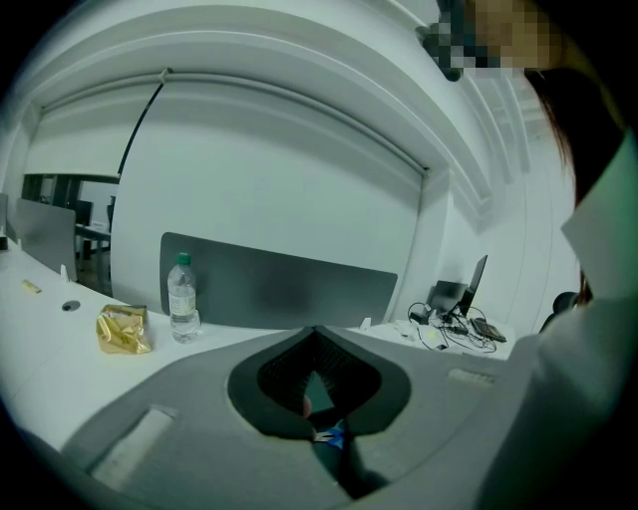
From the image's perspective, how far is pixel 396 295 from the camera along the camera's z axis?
1009 millimetres

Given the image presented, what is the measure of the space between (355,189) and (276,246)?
1.680 feet

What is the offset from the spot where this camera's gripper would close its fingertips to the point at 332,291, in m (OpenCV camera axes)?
(0.041, 0.073, 0.376)

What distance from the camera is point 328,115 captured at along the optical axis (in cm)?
64.6

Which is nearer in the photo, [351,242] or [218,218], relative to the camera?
[218,218]

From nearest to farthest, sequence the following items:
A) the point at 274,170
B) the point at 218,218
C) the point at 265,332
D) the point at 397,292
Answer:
the point at 265,332, the point at 218,218, the point at 274,170, the point at 397,292

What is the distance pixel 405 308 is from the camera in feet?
3.10

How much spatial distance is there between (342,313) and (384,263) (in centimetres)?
53.9

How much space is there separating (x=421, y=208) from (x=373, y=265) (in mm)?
594

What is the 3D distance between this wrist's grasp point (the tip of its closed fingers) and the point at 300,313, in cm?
38.5

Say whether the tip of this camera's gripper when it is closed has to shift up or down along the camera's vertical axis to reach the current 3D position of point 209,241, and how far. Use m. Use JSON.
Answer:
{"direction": "up", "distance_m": 0.083}

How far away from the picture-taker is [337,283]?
48.7cm

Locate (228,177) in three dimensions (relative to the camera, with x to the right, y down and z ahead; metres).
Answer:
(-0.379, -0.324, 0.549)

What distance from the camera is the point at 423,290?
0.86m

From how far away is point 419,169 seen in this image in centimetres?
90.4

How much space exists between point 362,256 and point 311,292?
1.587 ft

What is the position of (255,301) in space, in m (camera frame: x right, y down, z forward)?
(-0.178, 0.139, 0.404)

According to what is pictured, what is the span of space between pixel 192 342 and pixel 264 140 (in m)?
0.80

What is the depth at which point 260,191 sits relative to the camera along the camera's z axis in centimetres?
60.7

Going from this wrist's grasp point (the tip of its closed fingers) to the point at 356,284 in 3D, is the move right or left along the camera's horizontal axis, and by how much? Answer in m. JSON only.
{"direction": "right", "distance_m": 0.130}

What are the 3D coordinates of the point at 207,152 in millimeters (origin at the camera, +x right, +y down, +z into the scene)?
(-476, -438, 494)

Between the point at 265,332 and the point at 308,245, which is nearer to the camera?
the point at 265,332

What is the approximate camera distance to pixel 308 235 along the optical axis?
2.337ft

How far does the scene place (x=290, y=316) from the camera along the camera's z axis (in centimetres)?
45.3

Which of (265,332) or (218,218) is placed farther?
(218,218)

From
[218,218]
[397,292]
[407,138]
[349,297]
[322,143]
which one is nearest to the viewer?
[349,297]

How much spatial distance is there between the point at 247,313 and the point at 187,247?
24.6 cm
